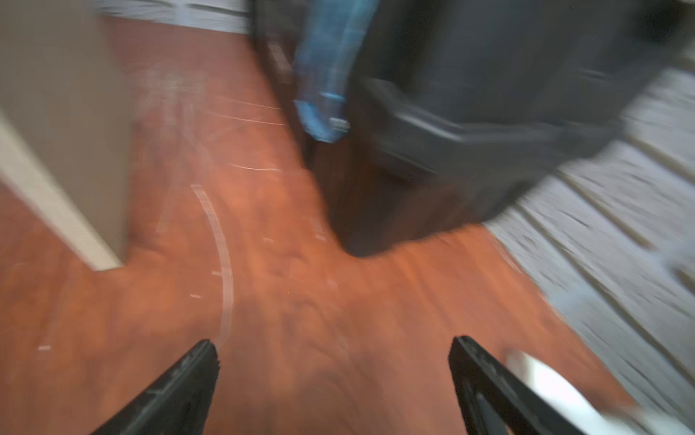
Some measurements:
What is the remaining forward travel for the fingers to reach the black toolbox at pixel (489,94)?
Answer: 5.3 cm from the fingertips.
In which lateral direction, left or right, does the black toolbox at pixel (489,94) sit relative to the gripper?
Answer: My answer: right.
